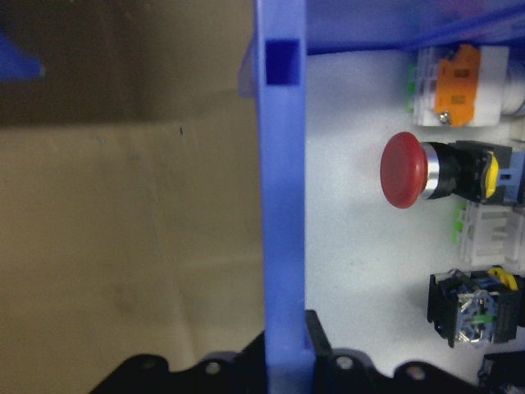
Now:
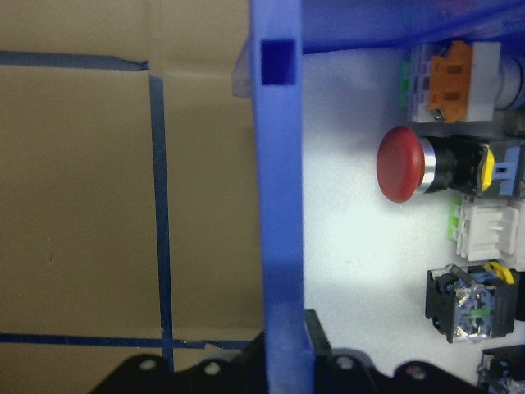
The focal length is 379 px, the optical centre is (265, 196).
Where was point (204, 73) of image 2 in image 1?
out of view
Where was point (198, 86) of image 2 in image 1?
out of view
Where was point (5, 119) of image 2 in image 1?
out of view
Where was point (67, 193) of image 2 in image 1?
out of view
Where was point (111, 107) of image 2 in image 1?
out of view
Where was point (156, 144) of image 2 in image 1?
out of view
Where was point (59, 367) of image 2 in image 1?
out of view
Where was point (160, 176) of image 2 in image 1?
out of view
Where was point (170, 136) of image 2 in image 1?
out of view
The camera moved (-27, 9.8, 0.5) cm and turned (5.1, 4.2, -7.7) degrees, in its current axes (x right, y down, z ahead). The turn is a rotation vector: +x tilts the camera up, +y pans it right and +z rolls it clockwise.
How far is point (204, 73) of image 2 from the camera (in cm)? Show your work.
Match in image 1: out of view, so can't triangulate
Estimated depth ≈ 27.9 cm
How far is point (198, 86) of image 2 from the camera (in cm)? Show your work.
Match in image 1: out of view, so can't triangulate
Estimated depth ≈ 28.1 cm
